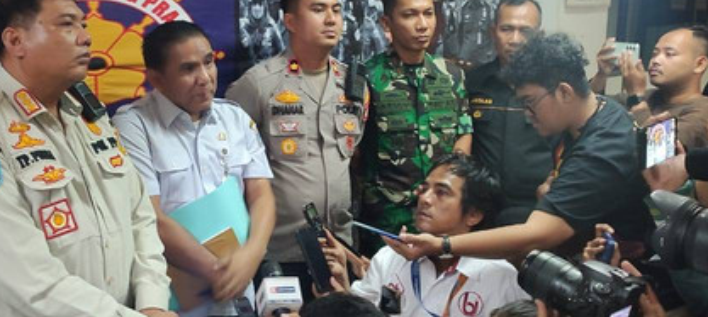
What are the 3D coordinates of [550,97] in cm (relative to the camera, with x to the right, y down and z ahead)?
(67, -21, 251)

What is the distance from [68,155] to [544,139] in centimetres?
181

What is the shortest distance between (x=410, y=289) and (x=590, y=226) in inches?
26.6

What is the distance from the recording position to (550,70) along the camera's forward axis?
99.4 inches

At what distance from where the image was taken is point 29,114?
1.74 m

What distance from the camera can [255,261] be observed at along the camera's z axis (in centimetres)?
236

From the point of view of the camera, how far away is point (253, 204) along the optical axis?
246 centimetres

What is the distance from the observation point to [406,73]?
9.62 feet

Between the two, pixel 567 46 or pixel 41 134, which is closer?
pixel 41 134

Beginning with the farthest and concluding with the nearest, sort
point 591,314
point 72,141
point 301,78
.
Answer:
point 301,78 > point 72,141 > point 591,314

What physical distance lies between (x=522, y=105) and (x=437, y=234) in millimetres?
749

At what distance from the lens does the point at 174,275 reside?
229cm

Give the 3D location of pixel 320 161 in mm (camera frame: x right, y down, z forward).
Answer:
(-131, 12, 2731)

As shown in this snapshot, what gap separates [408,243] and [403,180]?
69 cm

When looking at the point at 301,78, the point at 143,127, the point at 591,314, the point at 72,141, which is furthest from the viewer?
the point at 301,78

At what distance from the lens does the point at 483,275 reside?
2.27 metres

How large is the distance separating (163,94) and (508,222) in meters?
1.27

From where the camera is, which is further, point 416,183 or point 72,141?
point 416,183

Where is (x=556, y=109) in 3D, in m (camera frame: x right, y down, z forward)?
(0.69, -0.17, 2.52)

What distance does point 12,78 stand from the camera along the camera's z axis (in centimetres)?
177

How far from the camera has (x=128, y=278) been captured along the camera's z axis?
1915 mm

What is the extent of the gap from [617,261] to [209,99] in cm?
142

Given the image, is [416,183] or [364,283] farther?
[416,183]
